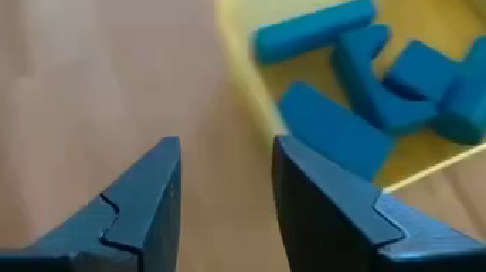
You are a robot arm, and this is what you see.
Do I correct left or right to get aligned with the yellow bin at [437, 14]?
Right!
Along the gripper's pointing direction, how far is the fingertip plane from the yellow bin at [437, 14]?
8.3 in ahead.
